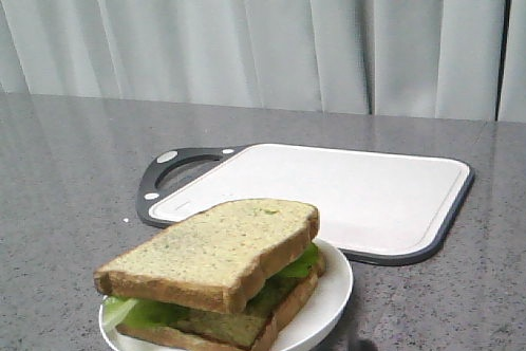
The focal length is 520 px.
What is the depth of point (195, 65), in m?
0.93
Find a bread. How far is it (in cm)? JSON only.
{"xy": [212, 259], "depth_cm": 33.2}
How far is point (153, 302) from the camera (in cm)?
34.7
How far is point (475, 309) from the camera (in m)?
0.38
